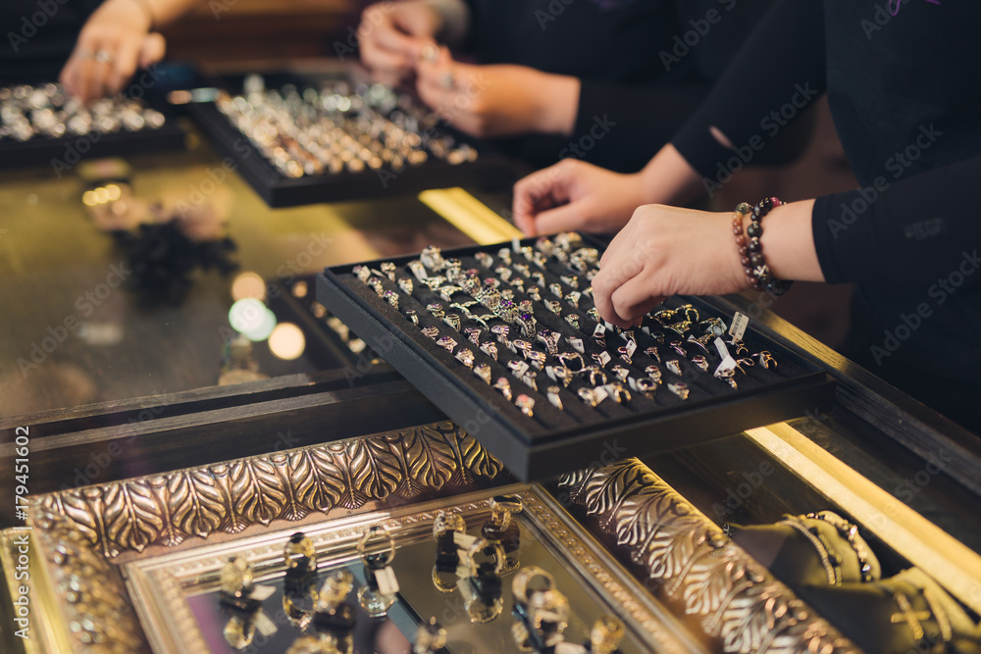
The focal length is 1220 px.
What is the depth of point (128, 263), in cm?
113.2
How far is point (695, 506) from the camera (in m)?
0.860
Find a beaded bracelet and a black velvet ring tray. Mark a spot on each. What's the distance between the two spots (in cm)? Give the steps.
Beaded bracelet: at (756, 246), depth: about 87.9 cm
Black velvet ring tray: at (576, 416), depth: about 82.9 cm
Offset in the image plane: about 17.8 cm
Depth offset = 87.9 - 82.9 = 5.0 cm
Distance = sqrt(offset in the image plane^2 + depth offset^2) = sqrt(17.8^2 + 5.0^2) = 18.5 cm
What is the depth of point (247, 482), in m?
0.857
